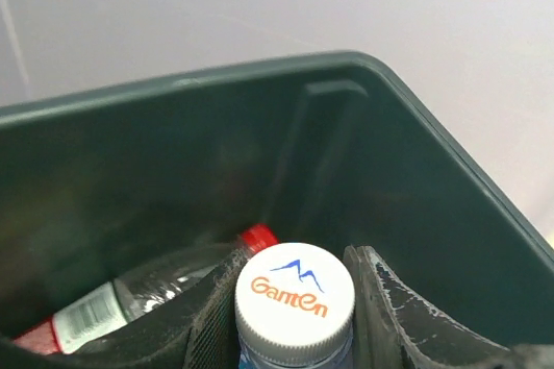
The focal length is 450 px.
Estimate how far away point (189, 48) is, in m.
0.456
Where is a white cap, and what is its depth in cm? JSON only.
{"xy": [294, 296], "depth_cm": 10.8}
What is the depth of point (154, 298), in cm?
27.9
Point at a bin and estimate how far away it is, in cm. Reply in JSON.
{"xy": [45, 192], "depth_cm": 20.0}
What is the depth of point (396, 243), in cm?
27.7
